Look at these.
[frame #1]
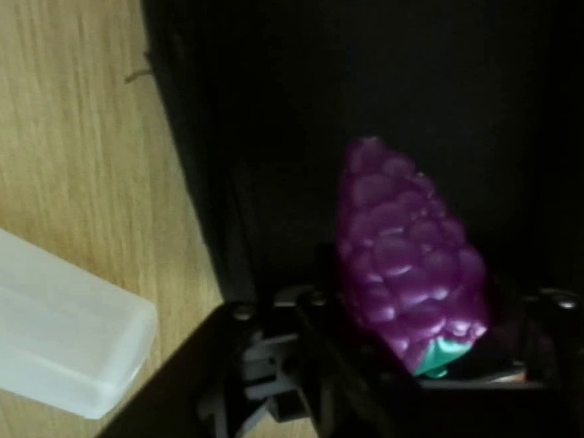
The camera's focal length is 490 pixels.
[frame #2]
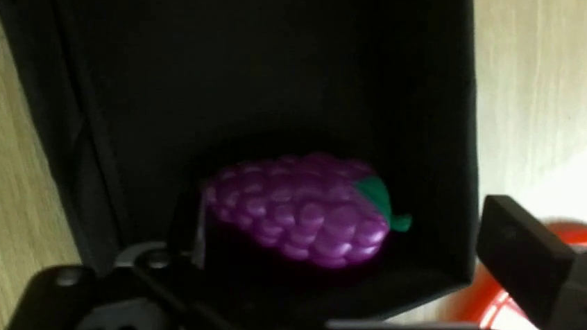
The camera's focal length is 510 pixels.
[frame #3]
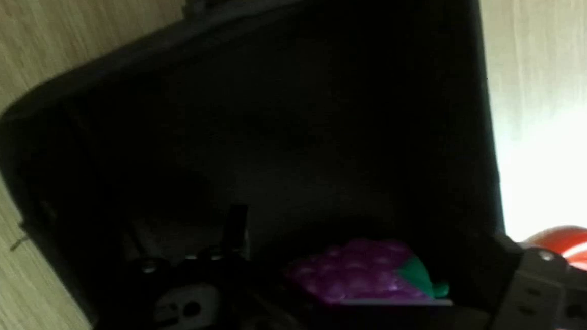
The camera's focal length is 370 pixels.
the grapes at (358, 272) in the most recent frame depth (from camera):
17.0 cm
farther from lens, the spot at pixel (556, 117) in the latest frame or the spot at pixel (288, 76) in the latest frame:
The spot at pixel (556, 117) in the latest frame
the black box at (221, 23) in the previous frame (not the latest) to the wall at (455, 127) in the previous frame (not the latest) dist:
10.1 cm
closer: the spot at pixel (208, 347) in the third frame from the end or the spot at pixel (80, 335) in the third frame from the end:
The spot at pixel (208, 347) in the third frame from the end
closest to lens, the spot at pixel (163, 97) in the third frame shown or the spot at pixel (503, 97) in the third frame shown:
The spot at pixel (163, 97) in the third frame shown
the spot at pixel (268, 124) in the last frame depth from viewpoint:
17.0 cm
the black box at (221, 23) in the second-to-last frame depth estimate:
20.6 cm
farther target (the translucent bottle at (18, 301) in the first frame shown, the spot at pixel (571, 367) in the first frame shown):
The translucent bottle at (18, 301) in the first frame shown
